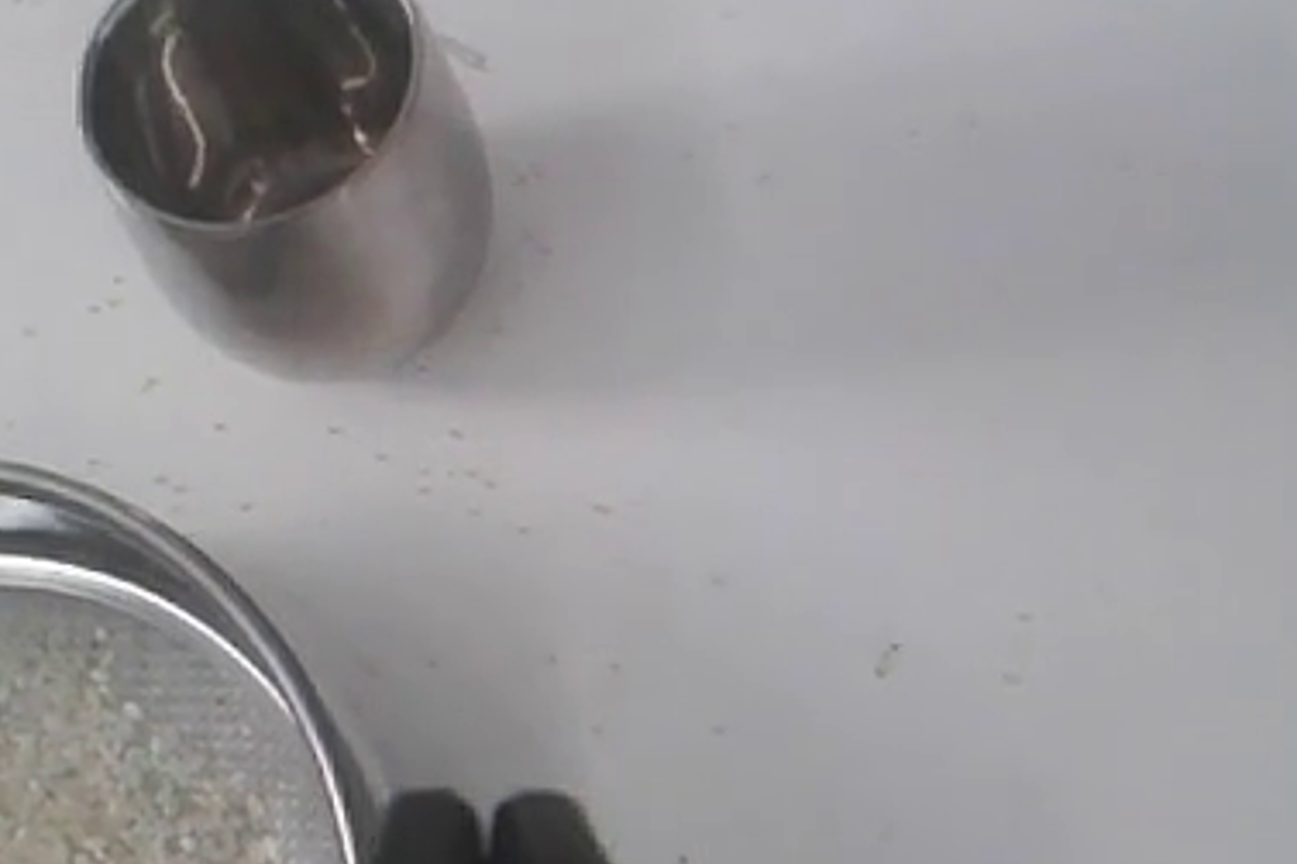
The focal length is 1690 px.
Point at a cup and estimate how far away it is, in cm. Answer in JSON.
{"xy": [276, 122], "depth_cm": 35.5}
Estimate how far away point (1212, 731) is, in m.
0.308
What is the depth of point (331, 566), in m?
0.354
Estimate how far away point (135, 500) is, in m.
0.368
